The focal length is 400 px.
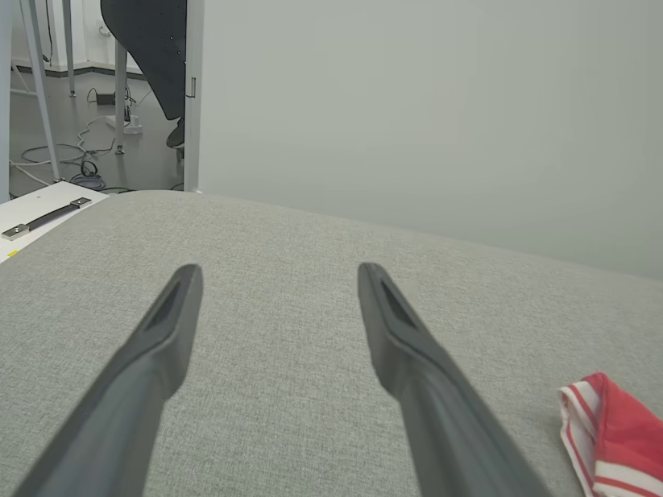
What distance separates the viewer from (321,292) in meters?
0.342

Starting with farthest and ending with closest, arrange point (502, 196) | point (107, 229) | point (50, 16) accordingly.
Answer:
point (50, 16)
point (502, 196)
point (107, 229)

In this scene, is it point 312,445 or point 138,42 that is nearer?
point 312,445

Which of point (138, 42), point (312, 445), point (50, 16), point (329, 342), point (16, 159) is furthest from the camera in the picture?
point (50, 16)

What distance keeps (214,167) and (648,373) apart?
2.187ft

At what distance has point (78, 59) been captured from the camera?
244.9cm

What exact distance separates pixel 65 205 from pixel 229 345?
0.700m

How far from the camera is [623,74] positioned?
0.617 metres

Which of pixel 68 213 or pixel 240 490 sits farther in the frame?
pixel 68 213

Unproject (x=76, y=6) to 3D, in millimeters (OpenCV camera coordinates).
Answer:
(-1606, -1555, 2220)

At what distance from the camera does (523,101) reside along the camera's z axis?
643mm

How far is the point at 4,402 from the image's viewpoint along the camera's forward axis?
20.0 centimetres

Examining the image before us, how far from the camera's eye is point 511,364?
1.030ft

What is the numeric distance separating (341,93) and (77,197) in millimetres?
615

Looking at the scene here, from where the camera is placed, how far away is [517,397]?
0.941 ft

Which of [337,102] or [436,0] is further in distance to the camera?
[337,102]

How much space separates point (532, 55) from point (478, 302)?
0.431 m

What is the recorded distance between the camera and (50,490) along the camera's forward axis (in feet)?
0.157

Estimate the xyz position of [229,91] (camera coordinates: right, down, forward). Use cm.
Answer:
(-17.7, -27.5, 66.3)

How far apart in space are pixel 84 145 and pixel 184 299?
1.800 meters

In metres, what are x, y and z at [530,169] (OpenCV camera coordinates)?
(0.318, -0.129, 0.696)

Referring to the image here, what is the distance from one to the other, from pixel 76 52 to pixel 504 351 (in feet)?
10.306

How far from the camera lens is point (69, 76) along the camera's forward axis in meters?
2.126
